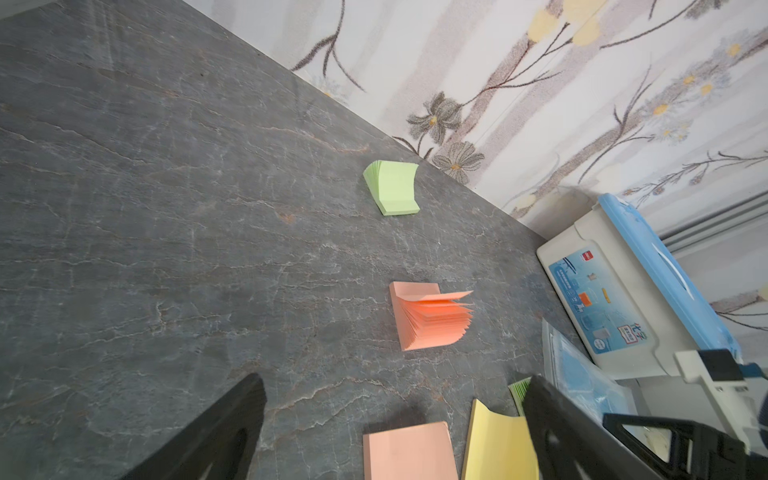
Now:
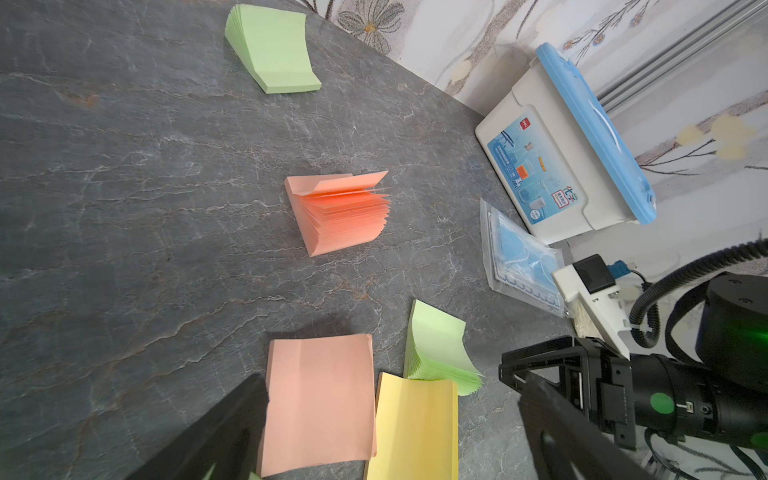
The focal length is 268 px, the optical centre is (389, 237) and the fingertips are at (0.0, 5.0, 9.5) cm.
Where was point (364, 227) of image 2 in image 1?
[449, 334]
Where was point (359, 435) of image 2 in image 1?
out of view
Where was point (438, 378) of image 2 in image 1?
out of view
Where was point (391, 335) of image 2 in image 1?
[460, 443]
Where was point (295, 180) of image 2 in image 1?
[399, 285]
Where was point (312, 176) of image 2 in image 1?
[411, 283]
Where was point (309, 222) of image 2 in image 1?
[408, 322]
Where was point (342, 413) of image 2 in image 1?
out of view
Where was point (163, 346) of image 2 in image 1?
[303, 405]
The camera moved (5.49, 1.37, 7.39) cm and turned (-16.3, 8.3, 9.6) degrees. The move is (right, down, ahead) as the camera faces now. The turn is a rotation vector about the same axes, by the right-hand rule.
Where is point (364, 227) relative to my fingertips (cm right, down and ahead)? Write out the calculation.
In image 1: (449, 334)
Lens distortion: small
Without the rotation = (449, 334) rotated by (16.3, -8.3, -9.6) degrees = (415, 246)
Shift in x = 415 - 364 = 51 px
Pixels from centre = 415 - 389 = 26 px
Depth = (focal length * move right - pixels from centre * move ahead) / shift = (268 * 5.49 - 26 * 7.39) / 51 = (1471.32 - 192.14) / 51 = 1279.18 / 51 = 25.1 cm
Right of the camera = (x - centre x) * depth / focal length = (364 - 389) * 25.1 / 268 = -2.3 cm
Down from the camera = (y - centre y) * depth / focal length = (227 - 237) * 25.1 / 268 = -0.9 cm
Offset = (right, down, depth) - fingertips = (-2.3, -0.9, 25.1) - (0.0, 5.0, 9.5) = (-2.3, -5.9, 15.6) cm
Between the fingers? no
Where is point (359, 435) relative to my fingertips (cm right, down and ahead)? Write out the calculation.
In image 1: out of view, so can't triangulate
Depth by eye: about 17.9 cm
Right of the camera: about -2.0 cm
Down from the camera: about 12.3 cm
Offset = (right, down, depth) - fingertips = (-2.0, 12.3, 17.9) - (0.0, 5.0, 9.5) = (-2.0, 7.3, 8.4) cm
Between the fingers? no
